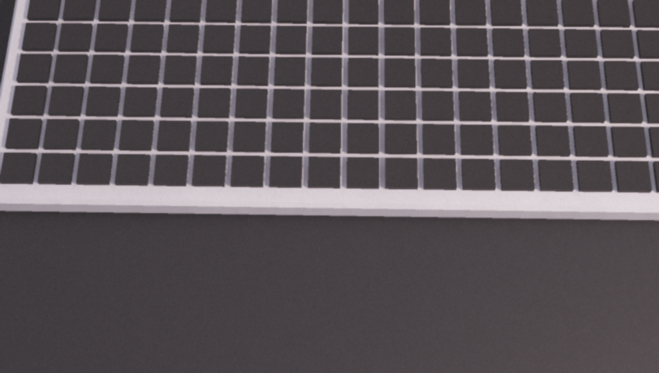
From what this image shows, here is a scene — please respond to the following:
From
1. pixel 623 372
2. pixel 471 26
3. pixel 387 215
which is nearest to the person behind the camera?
pixel 623 372

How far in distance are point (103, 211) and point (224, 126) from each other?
0.243ft

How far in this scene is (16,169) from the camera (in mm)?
466

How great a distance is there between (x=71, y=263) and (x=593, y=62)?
0.931 feet

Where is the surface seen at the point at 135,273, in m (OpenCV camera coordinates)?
(-0.095, 0.043, 0.462)

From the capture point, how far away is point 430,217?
473 mm

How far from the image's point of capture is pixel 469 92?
0.481 meters

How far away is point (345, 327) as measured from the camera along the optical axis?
45.1 centimetres

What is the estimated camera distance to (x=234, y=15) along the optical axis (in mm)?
501

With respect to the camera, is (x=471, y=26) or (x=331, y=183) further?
(x=471, y=26)

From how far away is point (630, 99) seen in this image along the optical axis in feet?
1.573

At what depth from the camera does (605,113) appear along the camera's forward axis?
0.480 meters

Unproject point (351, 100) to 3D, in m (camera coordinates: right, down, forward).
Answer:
(0.011, -0.044, 0.480)

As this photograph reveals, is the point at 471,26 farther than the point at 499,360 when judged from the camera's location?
Yes

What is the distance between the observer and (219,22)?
0.502 metres

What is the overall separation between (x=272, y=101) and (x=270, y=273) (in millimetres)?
89

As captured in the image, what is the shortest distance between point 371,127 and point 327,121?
0.023 metres

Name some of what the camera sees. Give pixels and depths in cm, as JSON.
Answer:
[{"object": "keyboard", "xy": [333, 108], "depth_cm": 47.8}]
